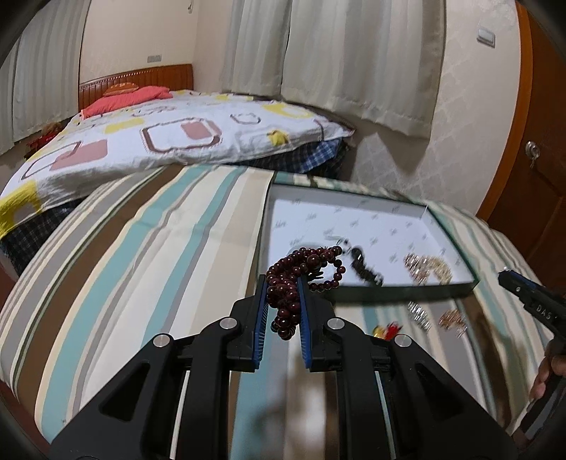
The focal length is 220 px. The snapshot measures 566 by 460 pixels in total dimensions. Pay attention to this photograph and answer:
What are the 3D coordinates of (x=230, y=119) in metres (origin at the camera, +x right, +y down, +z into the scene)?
(-0.201, -0.414, 0.744)

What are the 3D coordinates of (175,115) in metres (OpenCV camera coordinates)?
(-0.453, -0.478, 0.752)

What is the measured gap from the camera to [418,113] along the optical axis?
656 mm

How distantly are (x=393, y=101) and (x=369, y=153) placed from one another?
1.026ft

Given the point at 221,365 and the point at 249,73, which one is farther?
the point at 249,73

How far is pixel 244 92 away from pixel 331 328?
1.58m

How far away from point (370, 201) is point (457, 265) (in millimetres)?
205

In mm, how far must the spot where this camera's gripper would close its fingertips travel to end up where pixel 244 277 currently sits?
124

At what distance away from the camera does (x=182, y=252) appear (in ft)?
0.85

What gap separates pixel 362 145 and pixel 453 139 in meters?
0.47

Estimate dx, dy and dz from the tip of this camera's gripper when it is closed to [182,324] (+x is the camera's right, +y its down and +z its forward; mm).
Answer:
(-99, 60, 54)

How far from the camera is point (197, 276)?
9.26 inches

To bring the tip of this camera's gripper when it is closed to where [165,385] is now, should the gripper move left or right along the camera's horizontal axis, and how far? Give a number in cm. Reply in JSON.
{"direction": "left", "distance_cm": 3.4}

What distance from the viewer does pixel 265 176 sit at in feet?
1.61

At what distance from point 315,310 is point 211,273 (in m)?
0.19

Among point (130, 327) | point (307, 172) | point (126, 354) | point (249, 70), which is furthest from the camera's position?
point (249, 70)

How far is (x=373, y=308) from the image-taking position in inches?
8.95

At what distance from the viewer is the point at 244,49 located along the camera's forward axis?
1.08m

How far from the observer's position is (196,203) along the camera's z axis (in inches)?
13.66

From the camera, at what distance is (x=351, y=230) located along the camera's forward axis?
0.34 metres

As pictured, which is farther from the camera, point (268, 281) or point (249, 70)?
point (249, 70)

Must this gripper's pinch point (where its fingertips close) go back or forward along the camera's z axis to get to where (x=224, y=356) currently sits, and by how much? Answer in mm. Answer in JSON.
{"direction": "back", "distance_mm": 71}

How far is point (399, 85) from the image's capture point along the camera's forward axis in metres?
0.65

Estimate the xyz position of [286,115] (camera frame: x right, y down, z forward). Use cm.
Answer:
(1.4, -50.4, 88.6)

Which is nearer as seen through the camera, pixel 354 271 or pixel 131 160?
pixel 354 271

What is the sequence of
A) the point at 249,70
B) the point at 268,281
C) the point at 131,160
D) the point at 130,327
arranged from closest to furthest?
the point at 268,281
the point at 130,327
the point at 131,160
the point at 249,70

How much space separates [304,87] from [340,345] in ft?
4.03
